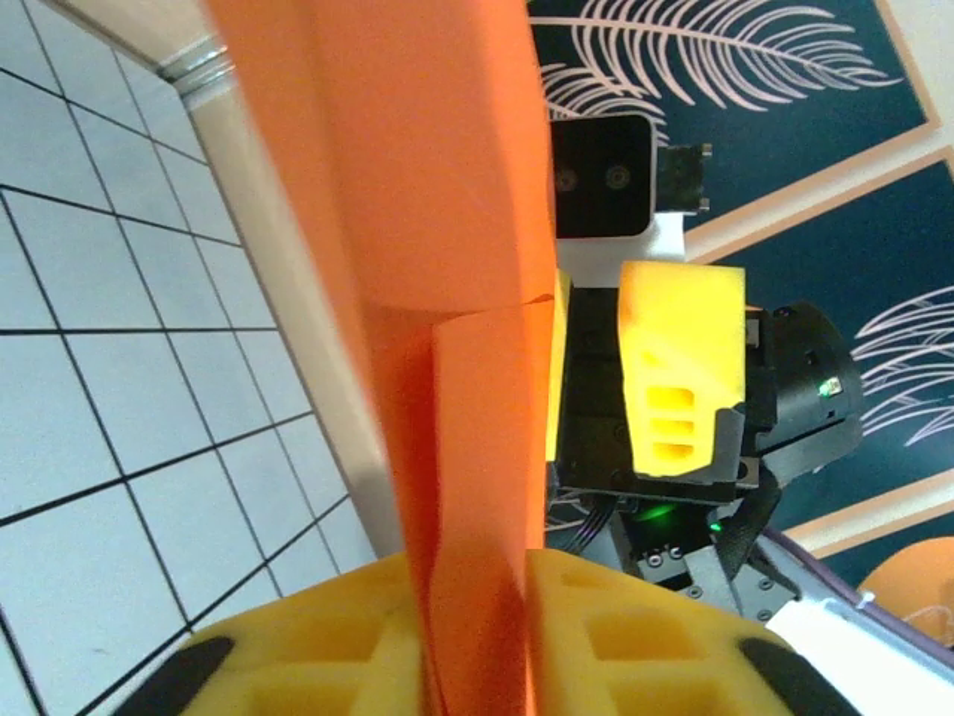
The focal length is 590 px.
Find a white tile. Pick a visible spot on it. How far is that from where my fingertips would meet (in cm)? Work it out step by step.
Where the fingertips would meet: at (483, 576), depth ≈ 9.4 cm
White tile: at (84, 592), depth ≈ 30.7 cm
Forward = object depth − fingertip depth = 30.7 − 9.4 = 21.3 cm
Right of the fingertips ≈ -20.7 cm
Down from the fingertips ≈ 8.8 cm
Distance = √(forward² + right² + down²) = √(21.3² + (-20.7)² + 8.8²) = 31.0 cm
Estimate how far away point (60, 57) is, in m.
0.482
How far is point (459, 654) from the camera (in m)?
0.062
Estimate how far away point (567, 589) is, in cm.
7.5
